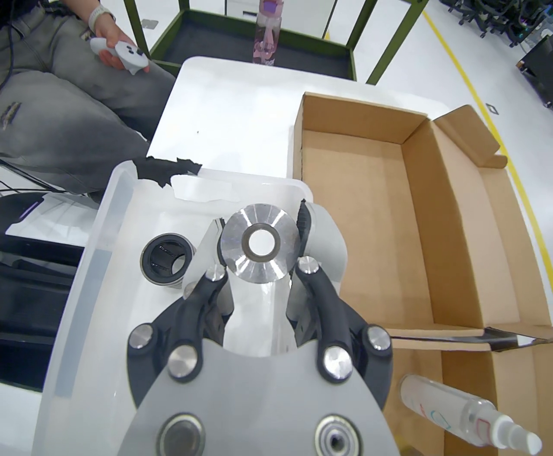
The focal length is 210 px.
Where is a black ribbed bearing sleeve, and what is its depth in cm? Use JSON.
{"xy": [167, 258], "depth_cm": 23.8}
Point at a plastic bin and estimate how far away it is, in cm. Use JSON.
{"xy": [108, 194], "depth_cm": 18.6}
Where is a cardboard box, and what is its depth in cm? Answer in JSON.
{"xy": [367, 225], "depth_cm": 30.4}
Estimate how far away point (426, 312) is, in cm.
26.5
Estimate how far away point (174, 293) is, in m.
0.249
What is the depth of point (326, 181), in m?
0.325
